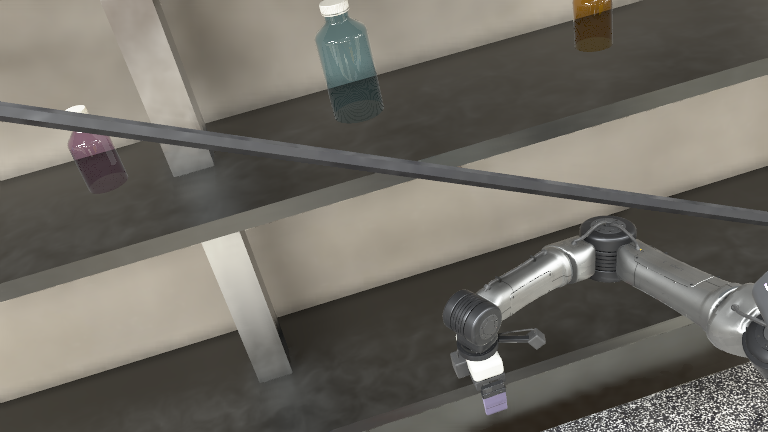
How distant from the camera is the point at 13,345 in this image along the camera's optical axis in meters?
1.508

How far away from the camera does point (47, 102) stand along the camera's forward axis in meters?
1.273

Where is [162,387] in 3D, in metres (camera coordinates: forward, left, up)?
(1.513, 0.470, -0.364)

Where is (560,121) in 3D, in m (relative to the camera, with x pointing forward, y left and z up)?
(1.104, -0.273, 0.146)

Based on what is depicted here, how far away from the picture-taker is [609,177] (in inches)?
64.93

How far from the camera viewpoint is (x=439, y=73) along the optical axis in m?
1.337

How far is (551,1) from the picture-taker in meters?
1.398

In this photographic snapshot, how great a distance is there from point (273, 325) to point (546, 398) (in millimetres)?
1338

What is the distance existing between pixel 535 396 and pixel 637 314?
1.066 meters

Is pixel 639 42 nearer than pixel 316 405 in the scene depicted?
Yes

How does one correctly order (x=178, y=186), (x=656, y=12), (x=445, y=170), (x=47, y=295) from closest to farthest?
1. (x=445, y=170)
2. (x=178, y=186)
3. (x=656, y=12)
4. (x=47, y=295)

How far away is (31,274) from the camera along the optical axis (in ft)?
3.369

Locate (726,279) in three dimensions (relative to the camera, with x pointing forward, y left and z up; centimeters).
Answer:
(145.0, -69.6, -12.9)

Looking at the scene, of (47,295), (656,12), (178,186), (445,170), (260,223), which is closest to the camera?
(445,170)

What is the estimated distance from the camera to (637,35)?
1303 mm

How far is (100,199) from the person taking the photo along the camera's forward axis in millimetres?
1181

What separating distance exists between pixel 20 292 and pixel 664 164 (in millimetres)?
1361

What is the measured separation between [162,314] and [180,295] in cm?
6.2

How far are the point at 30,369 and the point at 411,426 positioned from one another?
121.7 centimetres

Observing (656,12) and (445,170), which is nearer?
(445,170)

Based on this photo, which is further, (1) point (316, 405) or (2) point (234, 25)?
(1) point (316, 405)

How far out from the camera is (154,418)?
144.3cm

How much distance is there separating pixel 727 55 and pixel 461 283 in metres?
0.716
